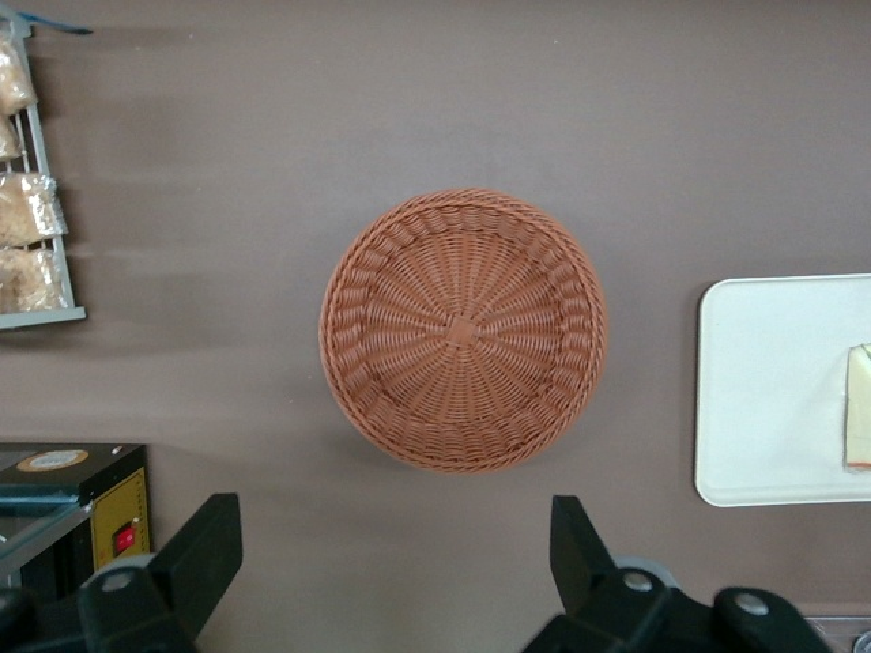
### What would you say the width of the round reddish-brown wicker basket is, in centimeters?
28.9 cm

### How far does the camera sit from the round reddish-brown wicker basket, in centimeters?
58.0 cm

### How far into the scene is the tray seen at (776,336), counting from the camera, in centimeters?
59.3 cm

